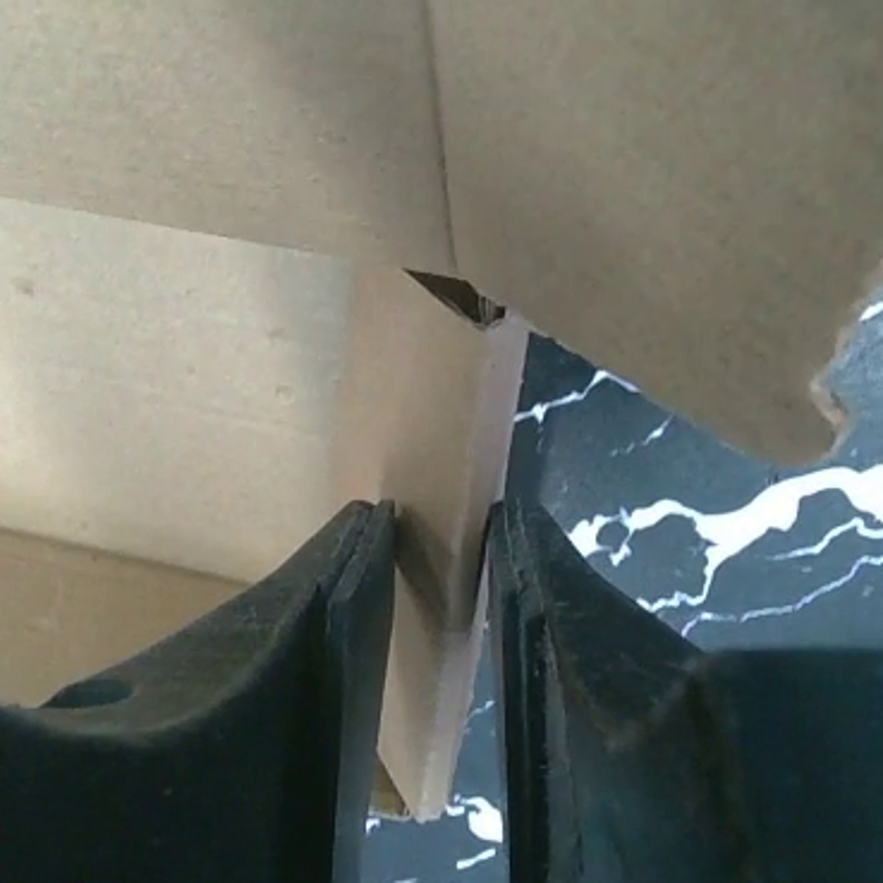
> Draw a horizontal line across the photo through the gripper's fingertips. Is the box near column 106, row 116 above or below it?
Above
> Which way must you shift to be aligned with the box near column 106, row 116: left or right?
Left
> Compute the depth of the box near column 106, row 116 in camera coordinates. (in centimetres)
10.8 cm
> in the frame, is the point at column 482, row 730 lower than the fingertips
Yes
